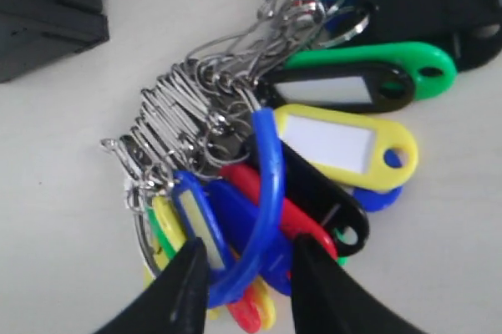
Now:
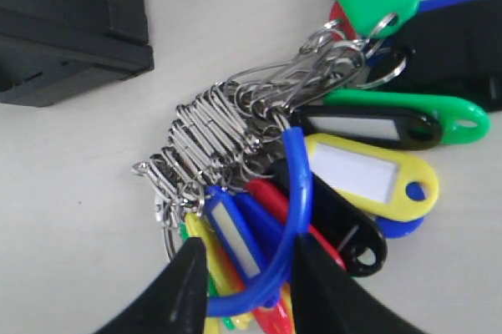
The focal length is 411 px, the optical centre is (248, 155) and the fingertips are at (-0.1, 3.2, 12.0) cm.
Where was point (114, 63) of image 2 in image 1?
[66, 33]
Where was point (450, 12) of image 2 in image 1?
out of view
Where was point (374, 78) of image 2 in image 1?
[337, 34]
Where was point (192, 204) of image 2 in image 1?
[159, 187]
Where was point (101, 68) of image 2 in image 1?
[53, 38]
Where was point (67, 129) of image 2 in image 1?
[25, 107]
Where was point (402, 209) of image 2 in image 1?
[380, 178]
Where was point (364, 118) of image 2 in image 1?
[332, 79]
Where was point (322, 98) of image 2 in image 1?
[286, 61]
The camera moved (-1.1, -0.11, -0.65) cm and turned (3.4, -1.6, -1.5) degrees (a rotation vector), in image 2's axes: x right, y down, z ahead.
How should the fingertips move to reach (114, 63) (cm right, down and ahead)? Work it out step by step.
Same point in image 1: (66, 33)
Lens distortion: small
Corrected for the turn = (66, 33) rotated by (-3.4, 1.6, 1.5) degrees = (85, 56)
Disparity in x = 85 - 114 = -29 px
Pixels from centre = 85 - 248 = -163 px
Depth = (focal length * move right - pixels from centre * move ahead) / disparity = (411 * (-1.1) - (-163) * (-0.65)) / (-29) = (-452.1 - 105.95) / (-29) = -558.05 / (-29) = 19.2 cm
Right of the camera = (x - centre x) * depth / focal length = (114 - 248) * 19.2 / 411 = -6.3 cm
Down from the camera = (y - centre y) * depth / focal length = (63 - 155) * 19.2 / 411 = -4.3 cm
From the fingertips = (right, down, depth) - fingertips = (-6.3, -4.3, 19.2) - (-0.1, 3.2, 12.0) = (-6.2, -7.5, 7.2) cm
Would the fingertips close on that exact spot? no
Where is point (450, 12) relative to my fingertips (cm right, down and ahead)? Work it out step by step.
Same point in image 1: out of view, so can't triangulate
Estimated depth ≈ 12.1 cm
Right of the camera = (x - centre x) * depth / focal length = (450 - 248) * 12.1 / 411 = 5.9 cm
Down from the camera = (y - centre y) * depth / focal length = (12 - 155) * 12.1 / 411 = -4.2 cm
From the fingertips = (right, down, depth) - fingertips = (5.9, -4.2, 12.1) - (-0.1, 3.2, 12.0) = (6.0, -7.4, 0.1) cm
Would the fingertips close on that exact spot? no
